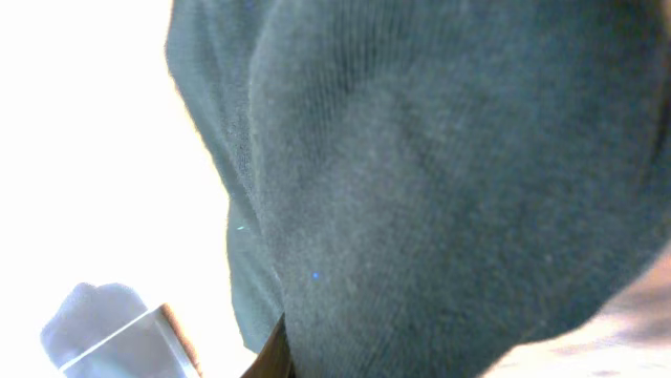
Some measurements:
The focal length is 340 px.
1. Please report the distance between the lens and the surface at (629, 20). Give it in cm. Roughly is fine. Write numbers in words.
Six centimetres.
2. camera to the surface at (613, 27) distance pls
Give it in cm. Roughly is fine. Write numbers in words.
Six centimetres.
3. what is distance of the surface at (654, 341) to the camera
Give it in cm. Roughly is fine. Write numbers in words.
Seven centimetres.
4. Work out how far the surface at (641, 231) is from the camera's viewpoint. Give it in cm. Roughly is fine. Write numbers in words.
Seven centimetres.
